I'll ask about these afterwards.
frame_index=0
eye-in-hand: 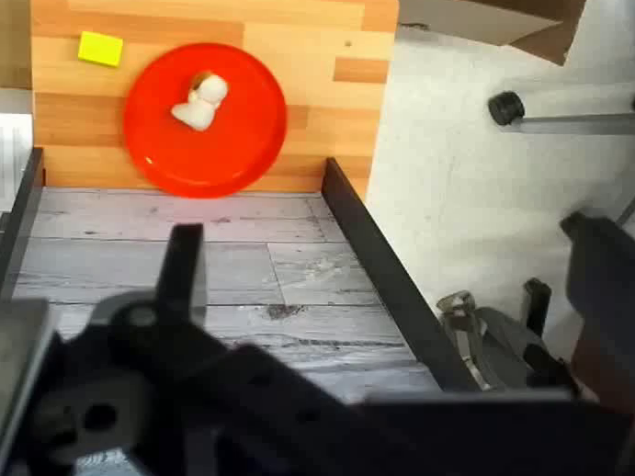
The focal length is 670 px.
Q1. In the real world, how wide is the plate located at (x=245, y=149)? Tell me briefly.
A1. The plate located at (x=245, y=149) measures 18.1 cm across.

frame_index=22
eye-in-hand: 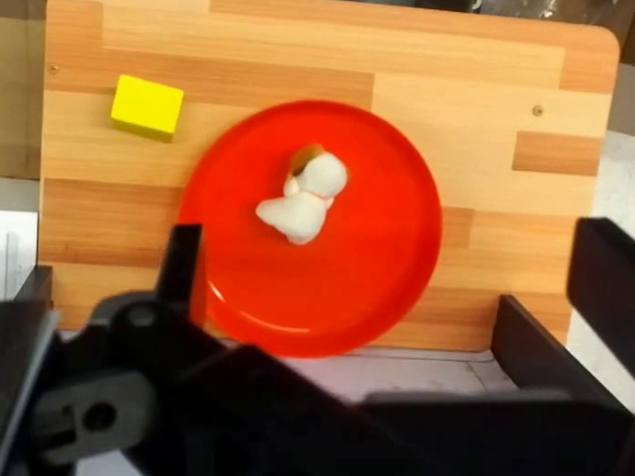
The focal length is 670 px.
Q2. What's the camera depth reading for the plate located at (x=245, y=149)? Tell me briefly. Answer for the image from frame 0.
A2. Along the camera's viewing axis, the plate located at (x=245, y=149) is 78.2 cm out.

